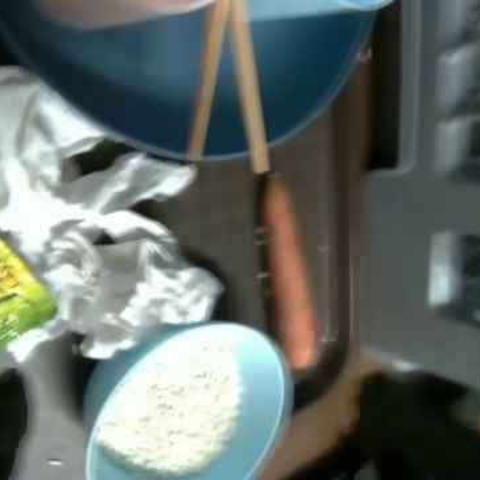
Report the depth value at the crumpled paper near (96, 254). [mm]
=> 203 mm
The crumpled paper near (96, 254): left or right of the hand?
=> left
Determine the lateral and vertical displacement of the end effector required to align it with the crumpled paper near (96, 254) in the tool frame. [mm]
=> left by 44 mm / down by 23 mm
